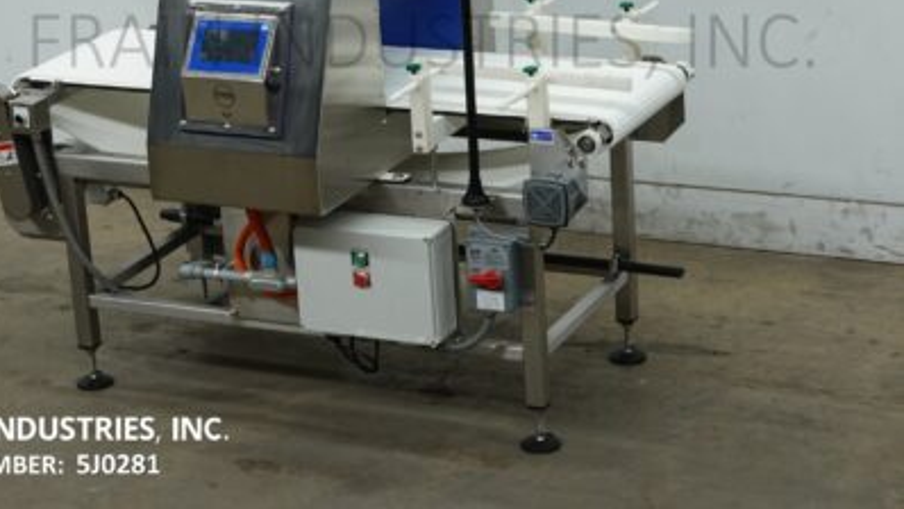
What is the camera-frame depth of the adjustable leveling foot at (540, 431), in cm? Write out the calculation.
Opposite edges: (541, 408), (540, 455)
Actual span parallel to the image plane ≈ 11.4 cm
Apparent span = sqrt((541 - 540)^2 + (455 - 408)^2) = 47 px
Focal length ≈ 2460 px
Depth = focal length * actual span / apparent span = 2460 * 11.4 / 47 = 596.7 cm
